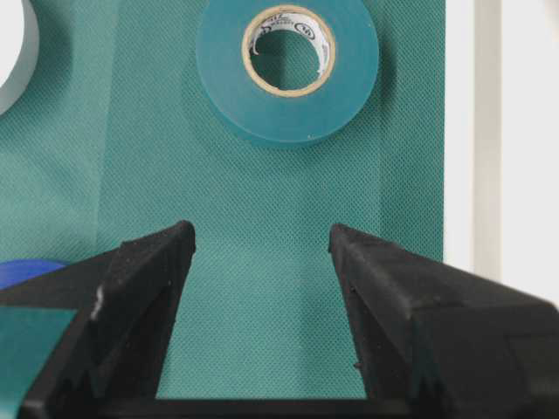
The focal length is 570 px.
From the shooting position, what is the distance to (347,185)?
0.781 ft

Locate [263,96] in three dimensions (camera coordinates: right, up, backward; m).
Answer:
(-0.005, 0.047, -0.218)

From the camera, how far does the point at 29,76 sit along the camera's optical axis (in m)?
0.223

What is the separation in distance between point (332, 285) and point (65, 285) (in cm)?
15.1

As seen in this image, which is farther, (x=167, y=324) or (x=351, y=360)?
(x=351, y=360)

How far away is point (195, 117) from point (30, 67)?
66mm

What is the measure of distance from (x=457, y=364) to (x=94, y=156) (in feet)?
0.602

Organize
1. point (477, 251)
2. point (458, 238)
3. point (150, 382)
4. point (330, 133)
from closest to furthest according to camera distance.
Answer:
1. point (150, 382)
2. point (458, 238)
3. point (330, 133)
4. point (477, 251)

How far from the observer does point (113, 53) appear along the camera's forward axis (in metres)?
0.231

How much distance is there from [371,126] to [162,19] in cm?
9.8

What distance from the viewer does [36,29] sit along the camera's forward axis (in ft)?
0.722

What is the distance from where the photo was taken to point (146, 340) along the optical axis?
0.405ft

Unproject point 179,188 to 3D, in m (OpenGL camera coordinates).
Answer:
(-0.039, 0.012, -0.231)

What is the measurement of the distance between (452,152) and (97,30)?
14.8 cm

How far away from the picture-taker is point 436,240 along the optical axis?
0.790 ft

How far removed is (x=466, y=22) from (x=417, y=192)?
2.78 inches

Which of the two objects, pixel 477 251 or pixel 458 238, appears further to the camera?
pixel 477 251

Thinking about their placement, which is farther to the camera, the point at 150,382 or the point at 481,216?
the point at 481,216

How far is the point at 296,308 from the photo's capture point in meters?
0.233

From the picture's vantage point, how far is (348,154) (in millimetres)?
239

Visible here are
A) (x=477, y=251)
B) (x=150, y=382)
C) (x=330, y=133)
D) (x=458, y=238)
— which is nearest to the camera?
(x=150, y=382)

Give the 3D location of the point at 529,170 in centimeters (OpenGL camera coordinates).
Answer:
(11.0, 2.0, -24.5)

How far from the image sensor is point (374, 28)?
22.6 cm
